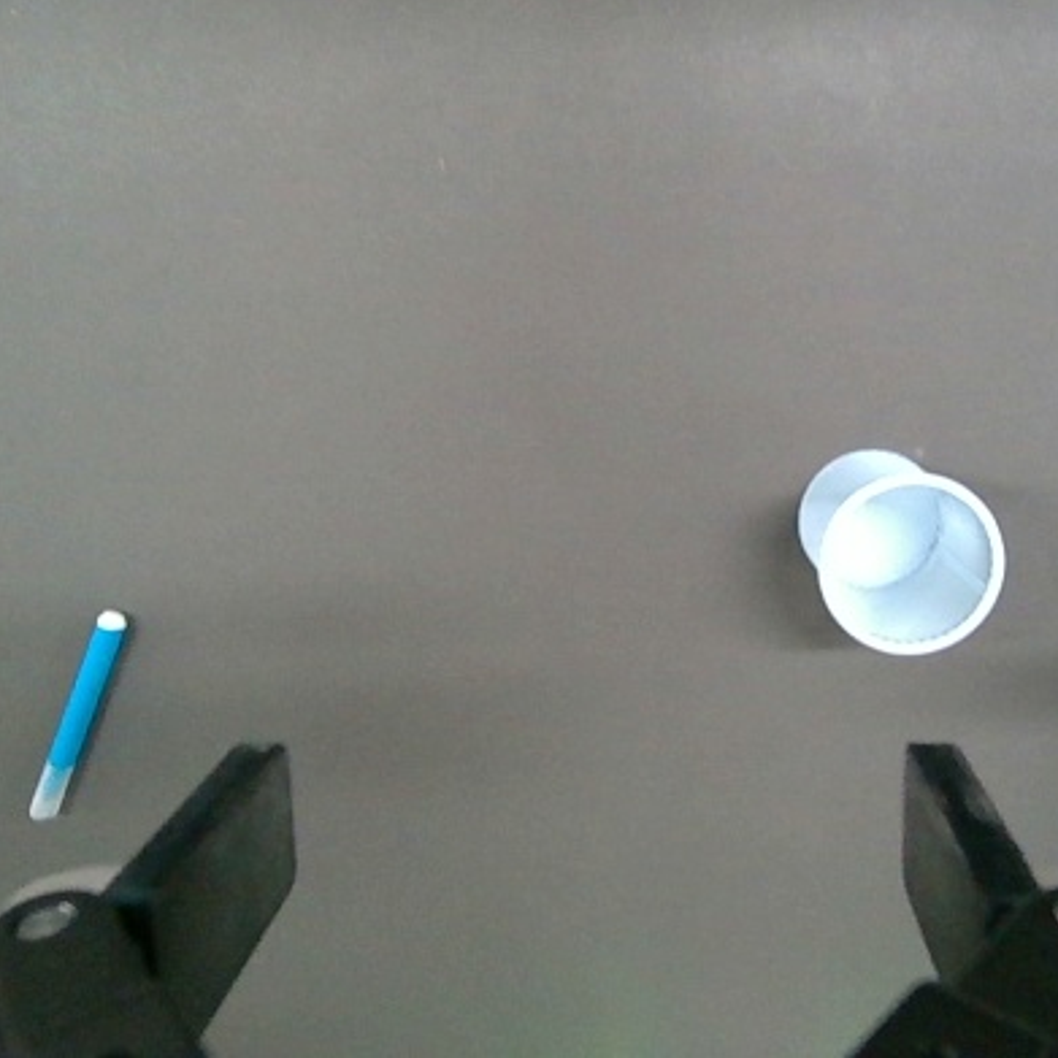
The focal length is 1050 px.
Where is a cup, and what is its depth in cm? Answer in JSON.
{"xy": [905, 545], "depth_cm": 59.2}
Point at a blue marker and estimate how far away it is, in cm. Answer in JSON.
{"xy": [112, 626], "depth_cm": 59.7}
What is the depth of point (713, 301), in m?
0.58
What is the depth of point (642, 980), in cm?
64.3
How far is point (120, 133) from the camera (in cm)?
56.5
